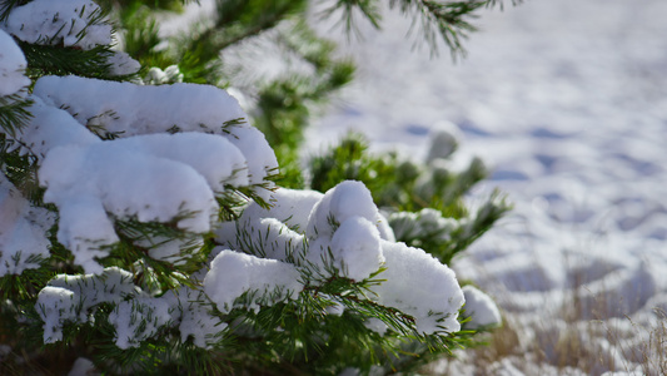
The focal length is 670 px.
What does the snow on branch at x=137, y=157 measure across? Report lengths in inches. Roughly is fine.
About 10 inches.
